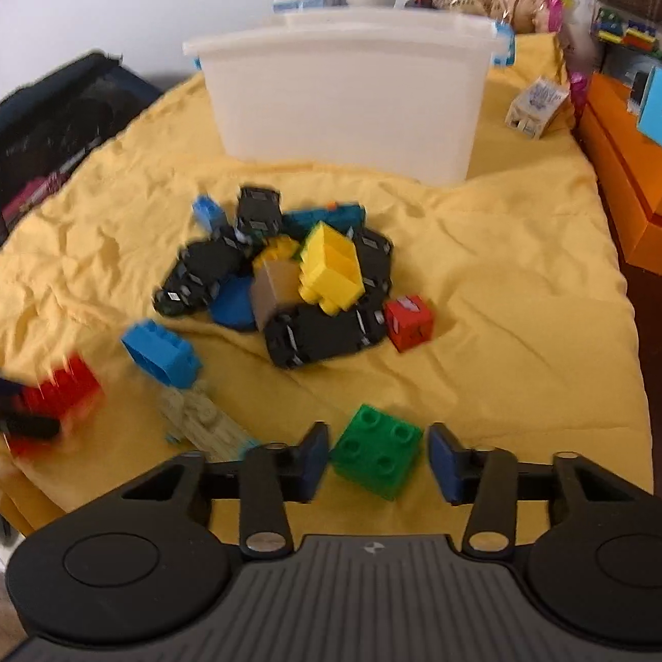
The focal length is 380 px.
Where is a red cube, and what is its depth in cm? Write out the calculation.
Pixel: (409, 322)
Edge pixels: (402, 297), (417, 345)
Size in pixels = √((417 - 402)² + (345 - 297)²) = 50 px
Actual size ≈ 2.7 cm
Distance = focal length × actual size / size in pixels = 380 × 2.7 / 50 = 20.5 cm
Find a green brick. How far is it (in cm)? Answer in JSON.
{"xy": [376, 450], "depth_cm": 15.2}
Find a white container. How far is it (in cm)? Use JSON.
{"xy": [343, 91], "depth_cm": 24.4}
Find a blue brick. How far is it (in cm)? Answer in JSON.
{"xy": [161, 354], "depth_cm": 17.8}
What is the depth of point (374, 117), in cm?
25.9
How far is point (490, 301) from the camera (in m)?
0.221
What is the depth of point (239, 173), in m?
0.307
